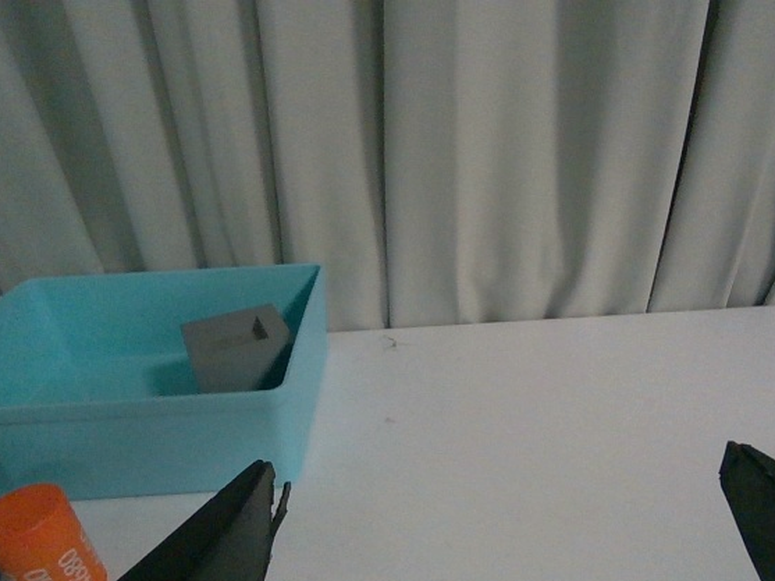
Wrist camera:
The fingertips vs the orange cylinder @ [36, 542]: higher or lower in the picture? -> The fingertips are higher in the picture.
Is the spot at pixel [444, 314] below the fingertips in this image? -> No.
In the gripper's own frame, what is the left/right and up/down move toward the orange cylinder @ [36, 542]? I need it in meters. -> The alignment correction needed for the orange cylinder @ [36, 542] in the tool frame is 0.245m to the left and 0.199m down.
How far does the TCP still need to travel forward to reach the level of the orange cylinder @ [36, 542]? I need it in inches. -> Approx. 5.8in.
